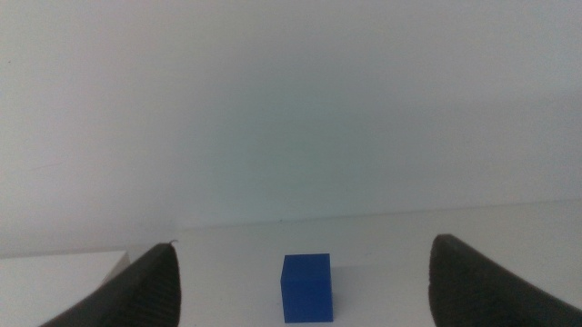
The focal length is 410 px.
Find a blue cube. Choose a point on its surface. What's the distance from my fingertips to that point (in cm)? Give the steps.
Where the fingertips would meet: at (304, 270), depth ≈ 11.9 cm
Blue cube: at (306, 287), depth ≈ 41.3 cm
Ahead = object depth - fingertip depth = 41.3 - 11.9 = 29.4 cm
Right of the fingertips ≈ 1.2 cm
Down from the fingertips ≈ 9.3 cm
Distance = √(ahead² + right² + down²) = √(29.4² + 1.2² + 9.3²) = 30.9 cm
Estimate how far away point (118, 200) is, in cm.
65.0
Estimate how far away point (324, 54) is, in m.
0.58
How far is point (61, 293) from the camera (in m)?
0.51
